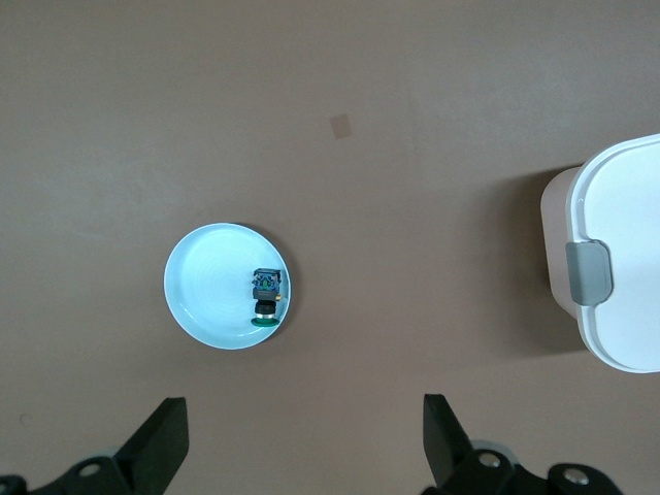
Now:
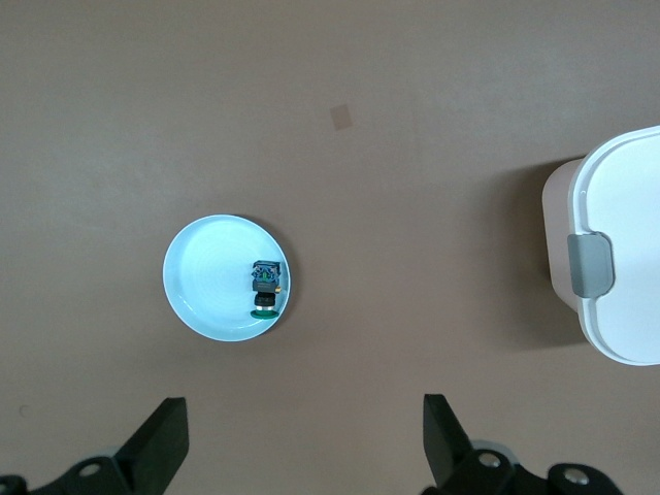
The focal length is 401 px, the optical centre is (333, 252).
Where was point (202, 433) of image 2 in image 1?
[203, 441]
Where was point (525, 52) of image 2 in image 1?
[522, 61]
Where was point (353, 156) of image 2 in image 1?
[352, 164]
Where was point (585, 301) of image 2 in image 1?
[584, 309]
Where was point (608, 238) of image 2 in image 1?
[607, 246]
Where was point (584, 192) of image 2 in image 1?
[581, 200]
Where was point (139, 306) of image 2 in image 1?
[140, 314]
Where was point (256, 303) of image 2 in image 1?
[256, 311]
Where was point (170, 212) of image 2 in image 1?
[171, 221]
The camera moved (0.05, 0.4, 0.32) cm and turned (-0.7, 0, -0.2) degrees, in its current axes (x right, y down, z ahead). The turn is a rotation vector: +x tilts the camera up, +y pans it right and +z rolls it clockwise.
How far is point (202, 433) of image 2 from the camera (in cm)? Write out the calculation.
Match in image 1: (203, 441)
Lens distortion: small
Corrected for the turn = (203, 441) rotated by (0.7, 0, 0.2) degrees = (203, 435)
Disparity in y = 435 − 433 = 2 px, too small to triangulate
Depth ≈ 63.1 cm
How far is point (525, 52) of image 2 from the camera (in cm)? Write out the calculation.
Match in image 1: (522, 61)
Lens distortion: small
Corrected for the turn = (522, 61) rotated by (0.7, 0, 0.2) degrees = (524, 56)
Disparity in y = 56 − 52 = 4 px, too small to triangulate
Depth ≈ 50.1 cm
